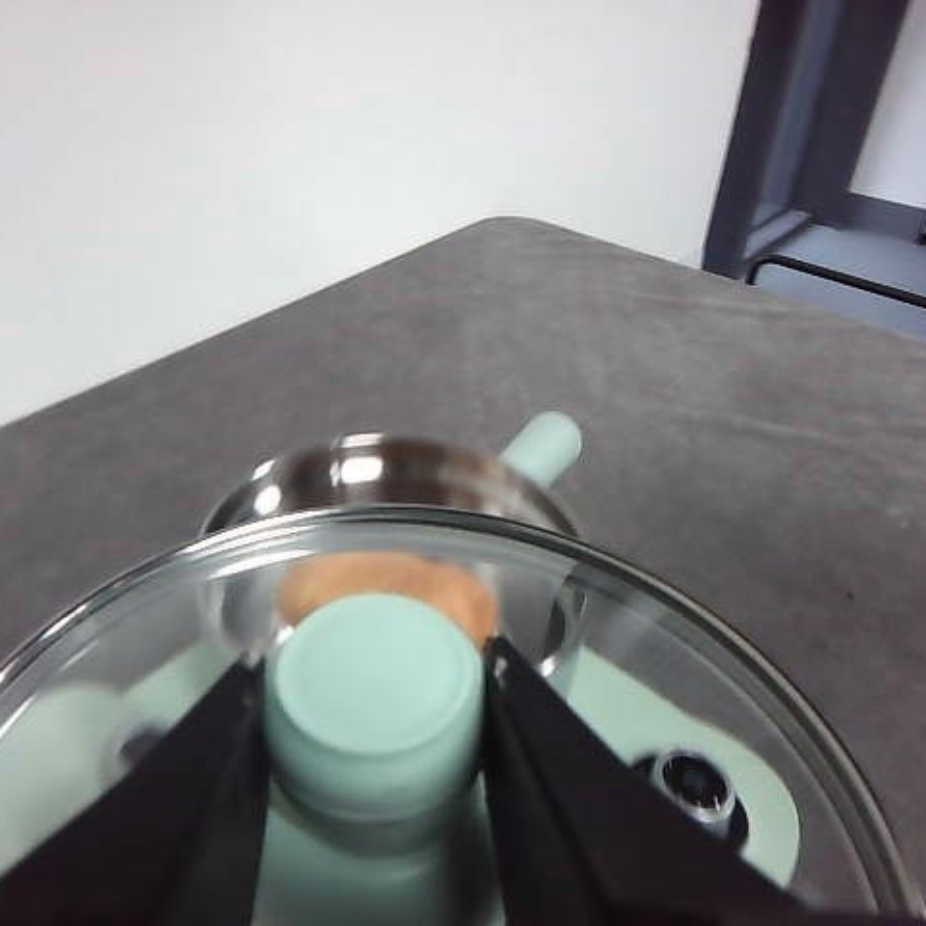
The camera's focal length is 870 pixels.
Would moving the mint-green knob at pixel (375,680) leftward in the camera view bring it horizontally closer to the lid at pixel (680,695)?
(A) no
(B) yes
(A)
When the wrist drifts left in the image from above the lid, is it going toward or away from the mint-green knob?
(A) toward
(B) away from
(A)
A robot ignoring depth compares the image sizes of the mint-green knob and the lid. Would it underestimate or overestimate the true size of the mint-green knob relative to the lid?
(A) overestimate
(B) underestimate
(A)
